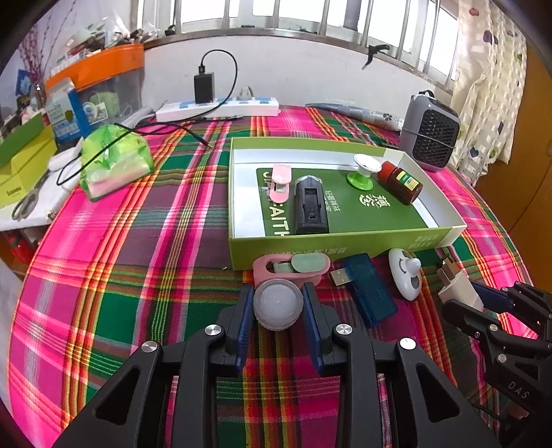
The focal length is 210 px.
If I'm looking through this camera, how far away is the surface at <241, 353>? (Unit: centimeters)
7.2
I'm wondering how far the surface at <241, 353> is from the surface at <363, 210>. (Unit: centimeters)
18.4
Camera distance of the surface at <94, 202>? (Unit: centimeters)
18.7
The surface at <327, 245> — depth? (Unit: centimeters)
14.0
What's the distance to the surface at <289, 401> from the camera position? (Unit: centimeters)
9.5
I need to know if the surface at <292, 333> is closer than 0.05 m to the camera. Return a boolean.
False
